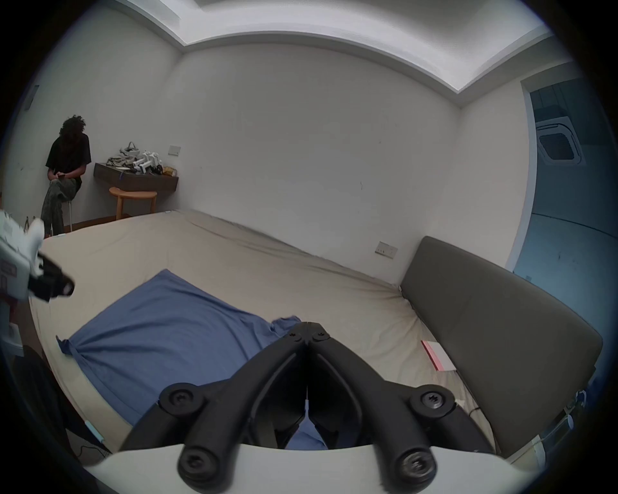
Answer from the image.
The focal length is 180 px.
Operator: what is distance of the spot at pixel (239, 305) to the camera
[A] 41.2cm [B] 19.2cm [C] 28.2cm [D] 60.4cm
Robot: D
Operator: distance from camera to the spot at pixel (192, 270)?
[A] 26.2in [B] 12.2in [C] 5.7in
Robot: A
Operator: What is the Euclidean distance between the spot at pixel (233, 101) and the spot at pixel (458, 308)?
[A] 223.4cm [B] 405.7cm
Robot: A
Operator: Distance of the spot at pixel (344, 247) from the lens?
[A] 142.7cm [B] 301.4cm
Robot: A
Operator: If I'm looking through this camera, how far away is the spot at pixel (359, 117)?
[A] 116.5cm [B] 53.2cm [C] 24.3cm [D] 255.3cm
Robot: A
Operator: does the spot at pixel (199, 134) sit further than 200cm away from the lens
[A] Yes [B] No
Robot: B
